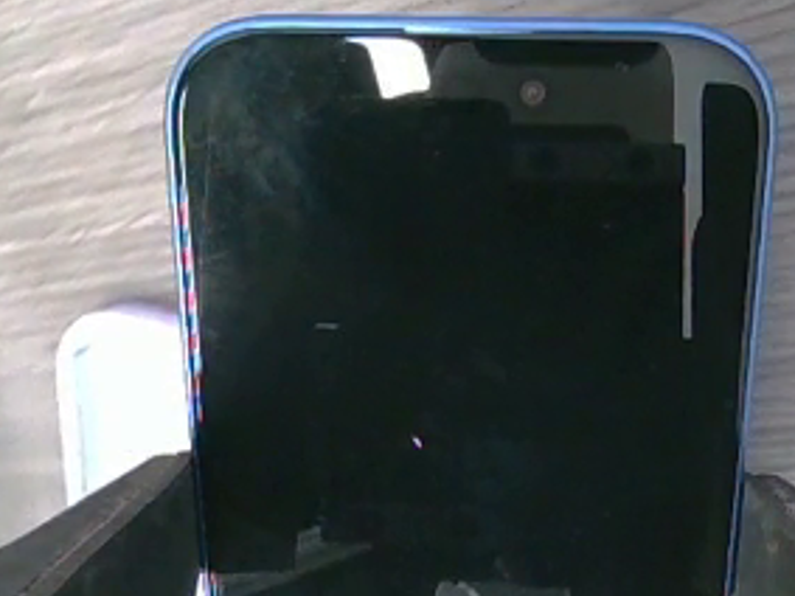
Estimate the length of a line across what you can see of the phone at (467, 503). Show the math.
Physical size ≈ 6.9 cm
Endpoints: (200, 498), (736, 510)
Size in pixels = √((736 − 200)² + (510 − 498)²) = 536 px
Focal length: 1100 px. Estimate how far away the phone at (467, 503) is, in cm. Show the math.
Depth = focal length × physical size / size in pixels = 1100 × 6.9 / 536 = 14.2 cm
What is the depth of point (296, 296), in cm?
13.6
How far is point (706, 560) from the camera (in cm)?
14.3
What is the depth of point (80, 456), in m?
0.261
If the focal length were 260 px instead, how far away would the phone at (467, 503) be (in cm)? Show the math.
Depth = focal length × physical size / size in pixels = 260 × 6.9 / 536 = 3.3 cm
